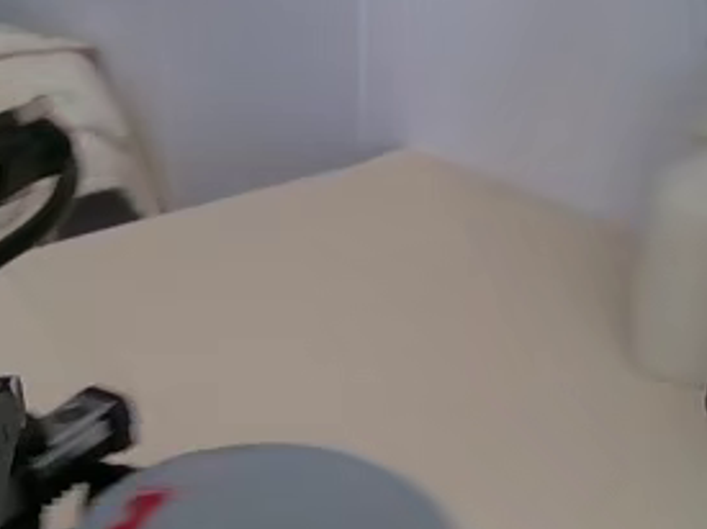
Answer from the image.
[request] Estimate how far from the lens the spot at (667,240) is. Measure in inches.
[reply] Looks like 21.8 inches.
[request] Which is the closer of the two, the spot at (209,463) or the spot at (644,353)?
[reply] The spot at (209,463) is closest.
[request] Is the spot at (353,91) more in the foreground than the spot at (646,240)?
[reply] no
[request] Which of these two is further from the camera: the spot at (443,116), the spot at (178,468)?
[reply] The more distant is the spot at (443,116).
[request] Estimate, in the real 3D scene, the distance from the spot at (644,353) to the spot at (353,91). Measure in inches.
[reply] It comes to 17.9 inches.
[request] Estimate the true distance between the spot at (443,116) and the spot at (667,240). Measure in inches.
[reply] Straight line: 13.8 inches.
